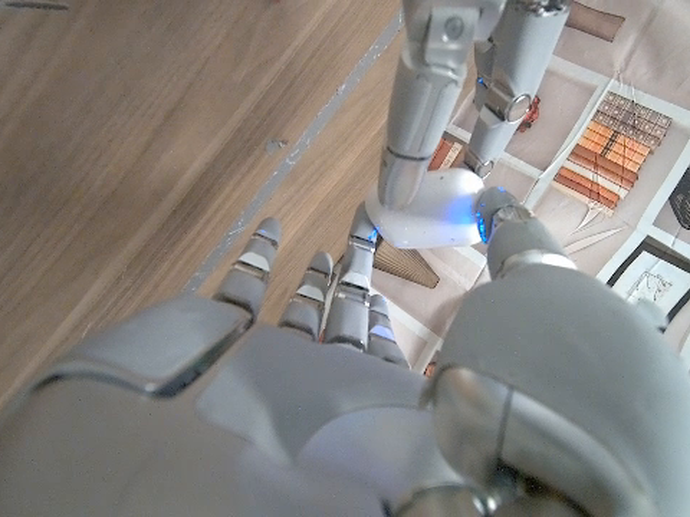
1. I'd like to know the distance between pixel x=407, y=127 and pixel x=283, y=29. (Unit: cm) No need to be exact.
~20 cm
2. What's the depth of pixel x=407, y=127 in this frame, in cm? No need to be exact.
~10 cm
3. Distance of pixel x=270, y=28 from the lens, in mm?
~247 mm
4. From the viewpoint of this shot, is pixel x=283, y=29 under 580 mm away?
Yes
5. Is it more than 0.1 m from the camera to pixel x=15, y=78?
Yes
